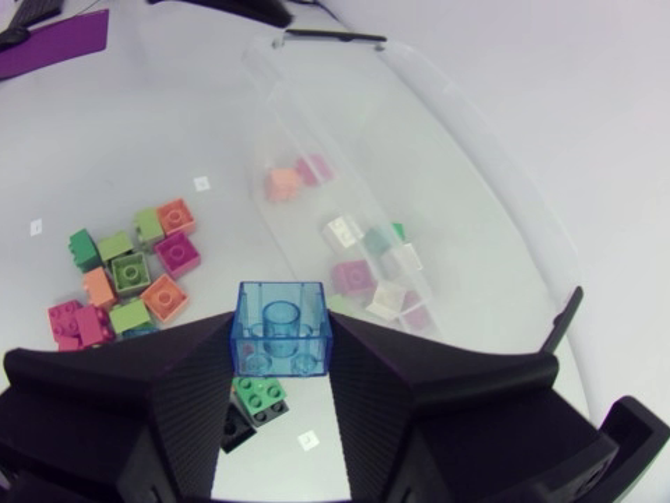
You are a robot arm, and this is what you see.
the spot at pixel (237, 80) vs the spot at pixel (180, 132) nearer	The spot at pixel (180, 132)
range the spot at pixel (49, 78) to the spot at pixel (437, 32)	0.705 m
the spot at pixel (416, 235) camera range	0.343 m
